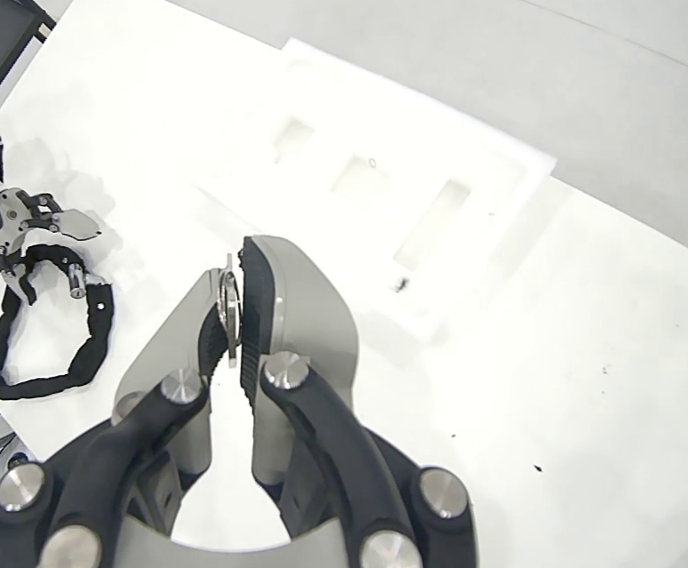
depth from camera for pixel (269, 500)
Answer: 17.5 in
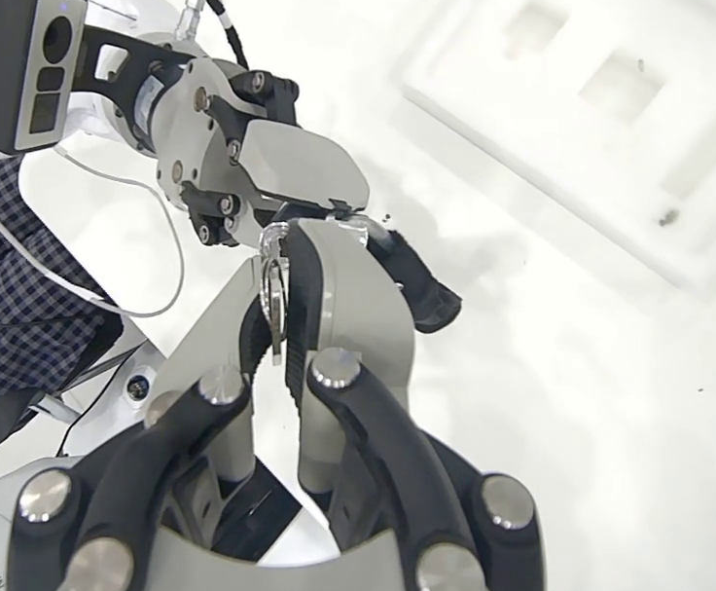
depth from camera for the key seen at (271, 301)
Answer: 4.3 in
